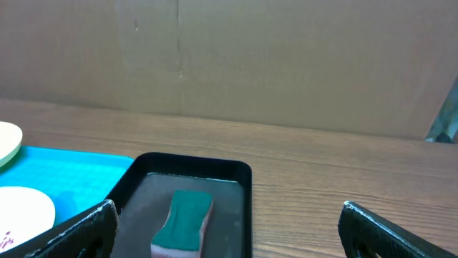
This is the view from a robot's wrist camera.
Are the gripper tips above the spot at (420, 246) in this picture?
yes

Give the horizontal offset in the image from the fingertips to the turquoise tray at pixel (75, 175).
left: 25.2 cm

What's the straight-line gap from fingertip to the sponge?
~18.9 cm

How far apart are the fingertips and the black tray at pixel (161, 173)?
~32.7 cm

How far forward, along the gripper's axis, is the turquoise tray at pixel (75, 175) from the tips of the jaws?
~24.0 cm

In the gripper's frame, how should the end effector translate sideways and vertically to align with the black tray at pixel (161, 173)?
left: 11.5 cm; down: 16.5 cm

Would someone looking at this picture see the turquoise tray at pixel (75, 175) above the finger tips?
yes

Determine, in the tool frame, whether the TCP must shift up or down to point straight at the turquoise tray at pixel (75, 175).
down

